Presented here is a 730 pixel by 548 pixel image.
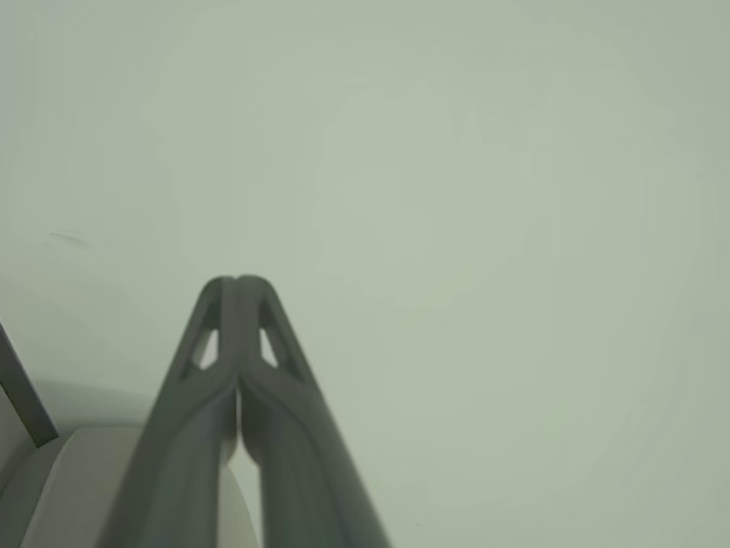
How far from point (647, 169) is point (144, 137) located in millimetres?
466

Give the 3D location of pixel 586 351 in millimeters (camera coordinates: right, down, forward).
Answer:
(243, 85, 716)

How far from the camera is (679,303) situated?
66.9 cm

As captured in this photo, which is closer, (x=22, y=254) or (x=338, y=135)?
(x=338, y=135)

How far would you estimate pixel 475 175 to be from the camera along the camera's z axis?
0.569 m

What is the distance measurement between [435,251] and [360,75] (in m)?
0.208

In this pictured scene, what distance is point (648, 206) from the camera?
1.944ft

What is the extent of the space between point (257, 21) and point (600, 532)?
862 mm

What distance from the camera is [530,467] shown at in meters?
0.850

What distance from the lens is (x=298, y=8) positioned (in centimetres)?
46.1

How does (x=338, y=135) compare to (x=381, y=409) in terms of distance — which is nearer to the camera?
(x=338, y=135)

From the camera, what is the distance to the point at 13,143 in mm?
520

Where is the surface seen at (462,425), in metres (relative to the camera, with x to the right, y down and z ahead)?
(0.120, 0.193, 0.798)

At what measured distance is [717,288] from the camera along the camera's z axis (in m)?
0.655

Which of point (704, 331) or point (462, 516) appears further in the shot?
point (462, 516)

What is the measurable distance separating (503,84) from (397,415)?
44.6 centimetres

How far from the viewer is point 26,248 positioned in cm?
60.5

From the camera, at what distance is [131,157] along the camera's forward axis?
1.766 feet

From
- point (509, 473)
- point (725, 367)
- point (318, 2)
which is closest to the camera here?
point (318, 2)

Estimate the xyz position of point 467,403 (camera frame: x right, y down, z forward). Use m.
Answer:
(0.122, 0.159, 0.773)

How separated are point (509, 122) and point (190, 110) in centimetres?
29.0

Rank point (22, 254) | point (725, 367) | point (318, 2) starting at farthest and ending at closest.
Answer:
point (725, 367)
point (22, 254)
point (318, 2)

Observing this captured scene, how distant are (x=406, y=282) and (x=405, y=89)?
0.726 feet
